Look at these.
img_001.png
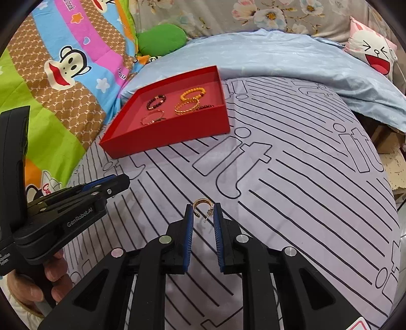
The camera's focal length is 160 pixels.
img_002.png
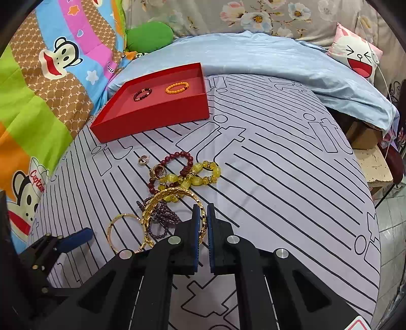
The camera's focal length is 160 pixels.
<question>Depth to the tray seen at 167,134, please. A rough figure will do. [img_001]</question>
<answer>24cm.</answer>
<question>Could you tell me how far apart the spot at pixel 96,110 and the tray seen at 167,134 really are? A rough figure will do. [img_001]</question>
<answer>Estimated: 36cm.</answer>
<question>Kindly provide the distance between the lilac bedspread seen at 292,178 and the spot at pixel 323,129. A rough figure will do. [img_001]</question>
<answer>Straight line: 12cm.</answer>
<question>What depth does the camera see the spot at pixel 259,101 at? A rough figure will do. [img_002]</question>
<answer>Depth: 29cm.</answer>
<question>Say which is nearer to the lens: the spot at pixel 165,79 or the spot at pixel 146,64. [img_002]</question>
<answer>The spot at pixel 165,79 is closest.</answer>
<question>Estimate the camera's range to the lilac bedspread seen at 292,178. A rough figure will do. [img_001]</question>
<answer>Looks like 17cm.</answer>
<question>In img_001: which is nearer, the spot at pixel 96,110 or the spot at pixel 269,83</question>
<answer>It looks like the spot at pixel 269,83 is nearer.</answer>
